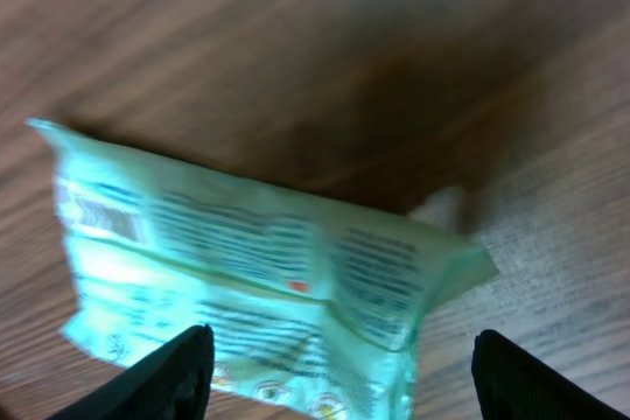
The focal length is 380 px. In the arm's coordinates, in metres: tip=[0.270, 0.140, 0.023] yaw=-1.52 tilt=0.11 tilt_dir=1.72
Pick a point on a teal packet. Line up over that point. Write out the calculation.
Teal packet: pixel (312, 275)
Where the gripper would land: (358, 274)
Offset right in the picture ≈ -0.010 m
Offset up in the picture ≈ 0.013 m
Picture right, in the arm's axes = (cos(yaw), sin(yaw)) = (cos(-1.52), sin(-1.52)) = (0.051, -0.999)
Picture up, in the arm's axes = (-sin(yaw), cos(yaw)) = (0.999, 0.051)
Move = offset right * picture right + offset up * picture up = -0.010 * (0.051, -0.999) + 0.013 * (0.999, 0.051) = (0.012, 0.011) m
New position = tip + move = (0.270, 0.140) + (0.012, 0.011) = (0.282, 0.151) m
Distance to move = sqrt(0.012^2 + 0.011^2) = 0.016 m
Already lined up (within 0.02 m)? 0.016 < 0.02, so yes
